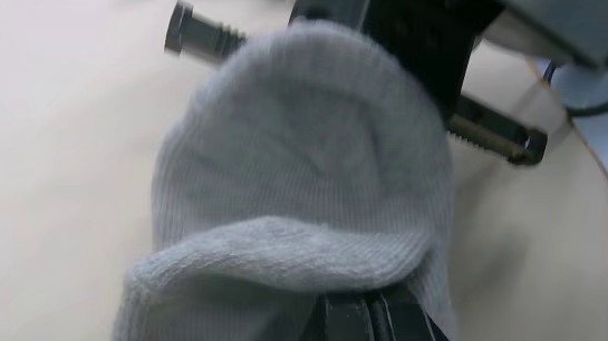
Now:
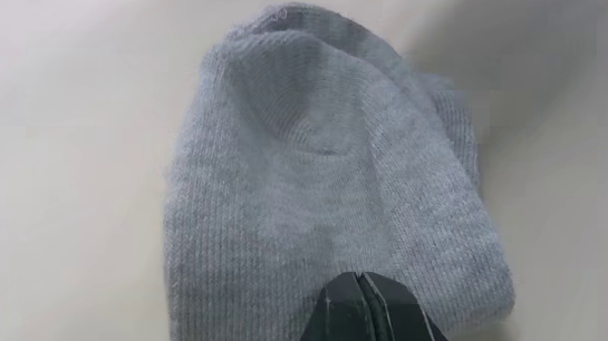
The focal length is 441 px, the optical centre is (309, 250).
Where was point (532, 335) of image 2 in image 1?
hidden
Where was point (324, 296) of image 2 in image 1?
on the gripper
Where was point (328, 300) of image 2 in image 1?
on the gripper
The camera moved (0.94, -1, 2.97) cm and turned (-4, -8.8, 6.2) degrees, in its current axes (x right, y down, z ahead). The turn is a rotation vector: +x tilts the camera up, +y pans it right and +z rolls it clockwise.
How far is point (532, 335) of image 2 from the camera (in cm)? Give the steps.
In image 1: hidden, so can't triangulate
Depth ~ 9.9 cm
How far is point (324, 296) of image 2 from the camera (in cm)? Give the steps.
In image 1: it moves with the camera, so can't triangulate
Depth ~ 7.6 cm
